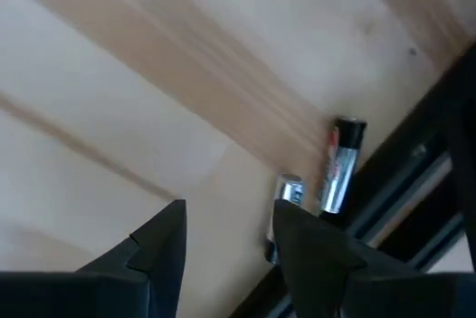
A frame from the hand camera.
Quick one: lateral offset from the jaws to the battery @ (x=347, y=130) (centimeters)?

Right: 6.0 cm

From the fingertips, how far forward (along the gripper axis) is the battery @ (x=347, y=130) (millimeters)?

About 40 mm

